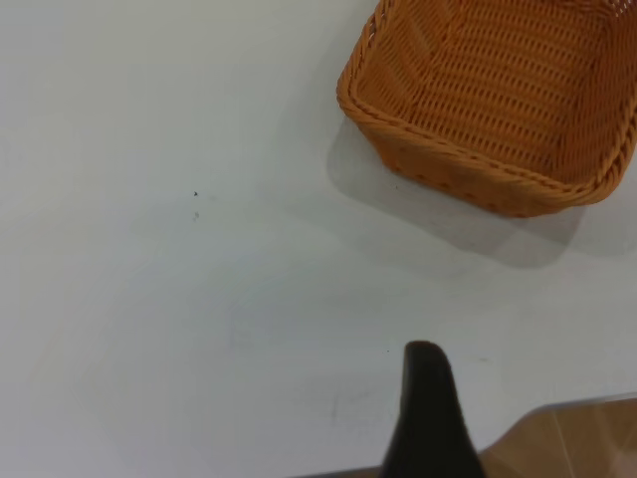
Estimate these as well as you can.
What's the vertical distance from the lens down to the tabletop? It's 0.416 m up.
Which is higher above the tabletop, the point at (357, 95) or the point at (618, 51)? The point at (357, 95) is higher.
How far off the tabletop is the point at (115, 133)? Its height is 0.000 m.
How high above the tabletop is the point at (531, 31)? It's 0.019 m up.
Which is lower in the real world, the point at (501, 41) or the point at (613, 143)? The point at (501, 41) is lower.
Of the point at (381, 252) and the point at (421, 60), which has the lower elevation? The point at (381, 252) is lower.
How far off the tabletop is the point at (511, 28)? It's 0.019 m up.
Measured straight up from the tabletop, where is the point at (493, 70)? It's 0.017 m up.
